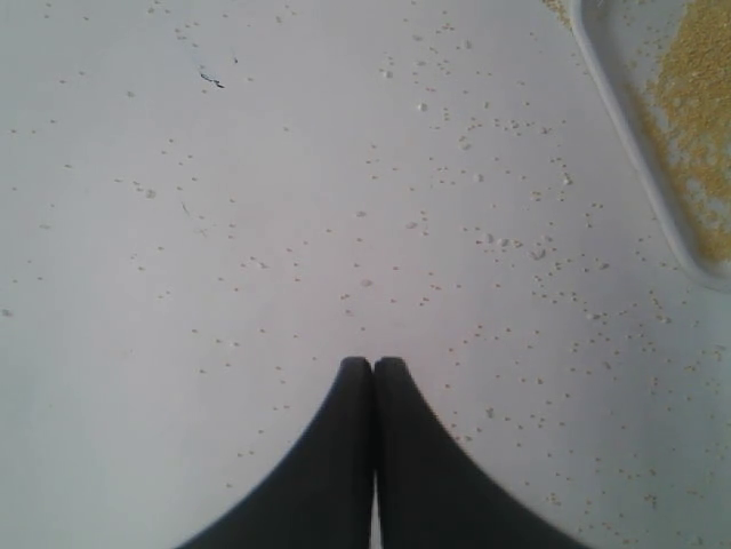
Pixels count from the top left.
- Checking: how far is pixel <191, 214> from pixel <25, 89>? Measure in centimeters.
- 10.7 cm.
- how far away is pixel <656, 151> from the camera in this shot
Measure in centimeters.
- 31.8 cm.
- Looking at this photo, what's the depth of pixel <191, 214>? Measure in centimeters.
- 29.8 cm.
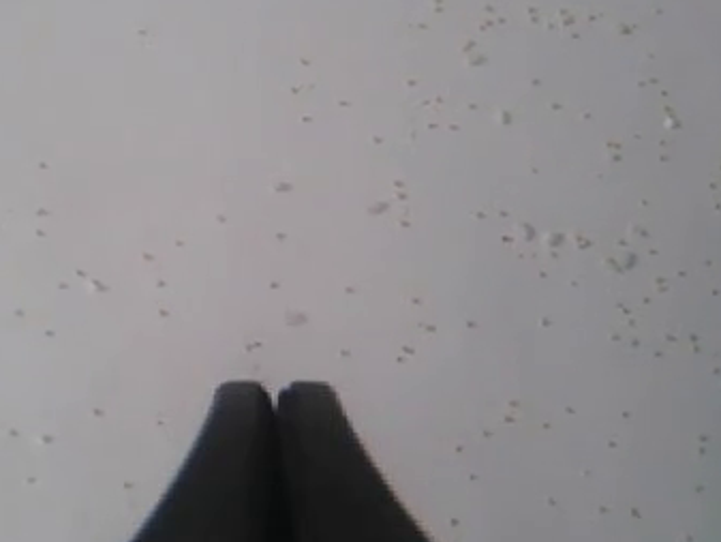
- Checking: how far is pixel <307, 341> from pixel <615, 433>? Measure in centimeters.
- 9.0 cm.
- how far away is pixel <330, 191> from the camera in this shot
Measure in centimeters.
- 30.5 cm.
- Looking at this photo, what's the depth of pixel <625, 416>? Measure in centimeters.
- 31.1 cm.
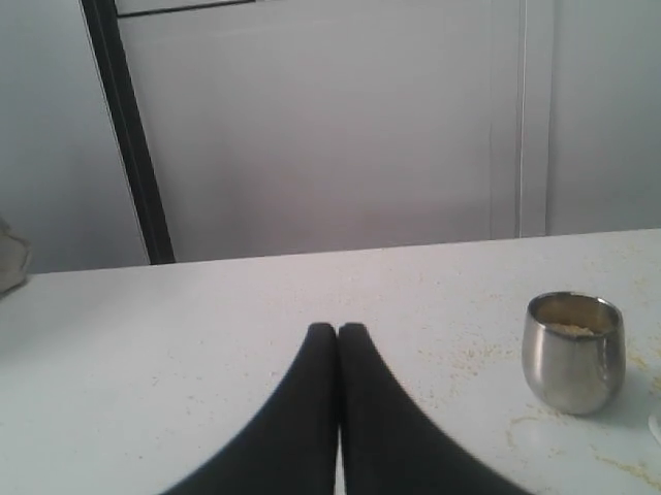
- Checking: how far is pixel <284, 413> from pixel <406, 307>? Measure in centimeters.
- 51.2 cm.
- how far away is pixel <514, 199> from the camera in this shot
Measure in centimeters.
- 110.0 cm.
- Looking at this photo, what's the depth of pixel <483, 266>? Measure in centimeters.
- 65.2 cm.
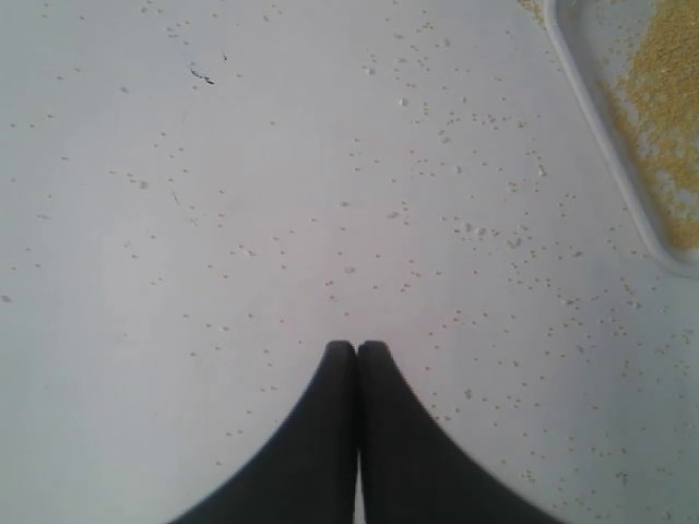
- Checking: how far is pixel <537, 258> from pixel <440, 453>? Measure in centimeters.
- 25.6 cm.
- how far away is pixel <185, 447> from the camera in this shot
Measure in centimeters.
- 28.8 cm.
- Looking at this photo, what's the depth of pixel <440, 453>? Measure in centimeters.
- 7.4 cm.
